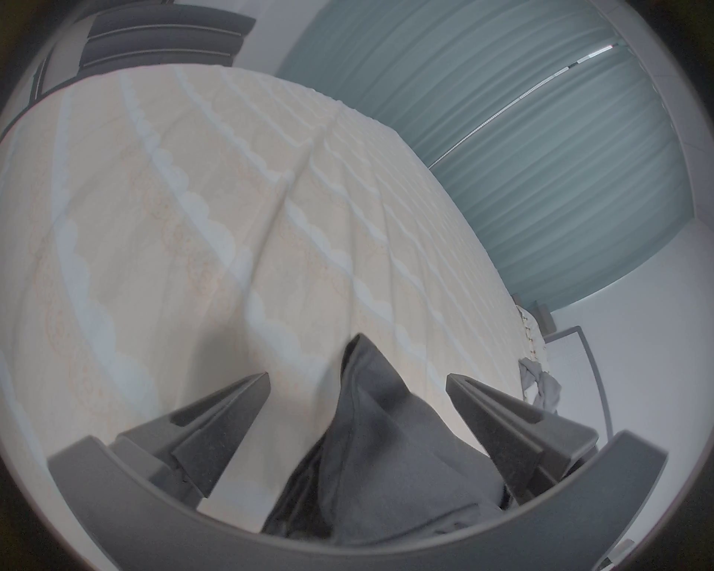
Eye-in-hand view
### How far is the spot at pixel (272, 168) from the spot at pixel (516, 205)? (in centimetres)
159.9 centimetres

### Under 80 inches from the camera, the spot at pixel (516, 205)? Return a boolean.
True

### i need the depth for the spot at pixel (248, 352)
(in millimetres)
85 millimetres

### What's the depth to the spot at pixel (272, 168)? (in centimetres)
15.1 centimetres

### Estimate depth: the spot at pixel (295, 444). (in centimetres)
7.8 centimetres

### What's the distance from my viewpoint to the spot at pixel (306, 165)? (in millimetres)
184 millimetres

